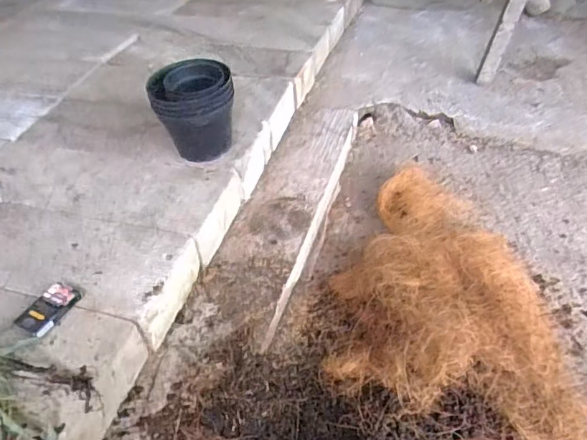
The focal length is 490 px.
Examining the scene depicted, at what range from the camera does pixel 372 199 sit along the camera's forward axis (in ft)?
3.952

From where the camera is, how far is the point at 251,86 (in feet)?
4.360

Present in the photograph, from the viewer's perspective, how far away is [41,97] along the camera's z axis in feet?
4.533

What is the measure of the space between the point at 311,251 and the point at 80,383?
54.8cm

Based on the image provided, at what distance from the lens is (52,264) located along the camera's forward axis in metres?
0.909

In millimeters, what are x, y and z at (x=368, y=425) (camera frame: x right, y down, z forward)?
(110, 302, 723)

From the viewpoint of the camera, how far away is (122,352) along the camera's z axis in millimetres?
777

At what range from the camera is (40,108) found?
1.334m

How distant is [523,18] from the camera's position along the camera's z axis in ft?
5.345

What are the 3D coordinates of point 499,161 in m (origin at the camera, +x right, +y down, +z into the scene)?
(0.527, -0.150, 1.263)

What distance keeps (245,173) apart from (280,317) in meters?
0.355

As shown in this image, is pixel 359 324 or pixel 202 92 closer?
pixel 359 324

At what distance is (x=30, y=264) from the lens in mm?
914

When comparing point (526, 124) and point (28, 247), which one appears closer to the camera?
point (28, 247)

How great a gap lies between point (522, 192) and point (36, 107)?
50.31 inches

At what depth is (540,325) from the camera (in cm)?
89.6

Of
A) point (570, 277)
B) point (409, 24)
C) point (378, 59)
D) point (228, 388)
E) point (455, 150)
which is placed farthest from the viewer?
point (409, 24)

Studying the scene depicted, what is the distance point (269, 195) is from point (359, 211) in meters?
0.220

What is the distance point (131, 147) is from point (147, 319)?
511 mm

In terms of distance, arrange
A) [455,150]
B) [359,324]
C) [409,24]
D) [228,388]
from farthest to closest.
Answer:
[409,24], [455,150], [359,324], [228,388]

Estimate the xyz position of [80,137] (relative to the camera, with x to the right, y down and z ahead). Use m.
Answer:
(-0.523, -0.202, 1.212)

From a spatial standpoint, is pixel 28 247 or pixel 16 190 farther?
pixel 16 190

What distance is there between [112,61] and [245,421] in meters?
1.224
